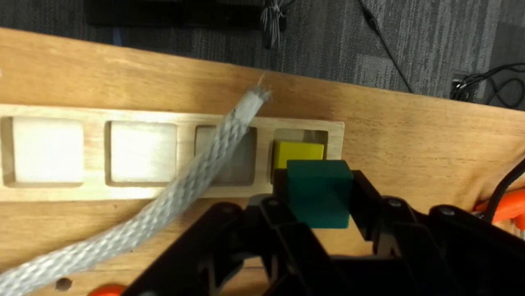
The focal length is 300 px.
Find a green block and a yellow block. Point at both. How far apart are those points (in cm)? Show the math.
Green block: at (320, 201), depth ≈ 15.5 cm
Yellow block: at (299, 151), depth ≈ 20.4 cm
Difference across the image ≈ 2.5 cm
Depth difference = 20.4 − 15.5 = 4.9 cm
Straight-line distance = √(difference across the image² + depth difference²) = √(2.5² + 4.9²) = 5.5 cm
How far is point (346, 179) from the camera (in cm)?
15.1
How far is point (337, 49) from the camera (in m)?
1.145
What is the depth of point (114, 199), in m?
0.184
